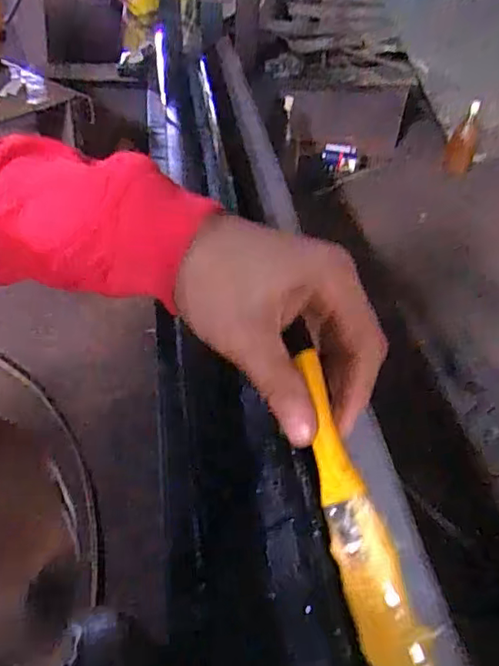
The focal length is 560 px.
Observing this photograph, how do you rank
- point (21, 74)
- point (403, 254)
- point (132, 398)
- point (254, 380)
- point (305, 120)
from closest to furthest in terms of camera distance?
point (254, 380) < point (132, 398) < point (21, 74) < point (403, 254) < point (305, 120)

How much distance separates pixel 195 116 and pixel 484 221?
681 mm

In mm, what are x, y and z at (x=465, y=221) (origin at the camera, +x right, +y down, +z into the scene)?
(481, -249, 1248)

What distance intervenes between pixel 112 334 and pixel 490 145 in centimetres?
112.7

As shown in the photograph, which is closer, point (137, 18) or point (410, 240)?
point (410, 240)

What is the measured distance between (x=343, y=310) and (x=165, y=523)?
526 mm

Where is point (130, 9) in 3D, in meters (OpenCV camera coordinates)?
(-0.314, -0.852, 1.476)

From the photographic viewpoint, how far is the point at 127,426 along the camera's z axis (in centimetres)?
84.6

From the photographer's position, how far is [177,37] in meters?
1.58

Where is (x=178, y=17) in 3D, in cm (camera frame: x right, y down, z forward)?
(-18.6, -82.9, 147.2)

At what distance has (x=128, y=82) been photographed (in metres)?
1.31

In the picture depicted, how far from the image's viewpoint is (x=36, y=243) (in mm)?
280

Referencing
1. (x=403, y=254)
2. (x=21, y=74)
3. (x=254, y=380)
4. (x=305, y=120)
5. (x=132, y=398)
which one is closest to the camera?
(x=254, y=380)

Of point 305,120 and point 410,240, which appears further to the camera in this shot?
point 305,120

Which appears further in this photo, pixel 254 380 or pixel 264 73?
pixel 264 73

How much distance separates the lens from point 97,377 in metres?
0.92

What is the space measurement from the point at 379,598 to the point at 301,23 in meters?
1.73

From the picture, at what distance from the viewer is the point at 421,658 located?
0.23 metres

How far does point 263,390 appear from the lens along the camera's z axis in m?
0.26

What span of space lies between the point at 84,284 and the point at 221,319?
8.9 cm

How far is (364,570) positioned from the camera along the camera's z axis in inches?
9.64

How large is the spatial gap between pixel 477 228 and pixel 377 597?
44.97 inches

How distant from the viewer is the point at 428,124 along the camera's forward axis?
164.7 centimetres
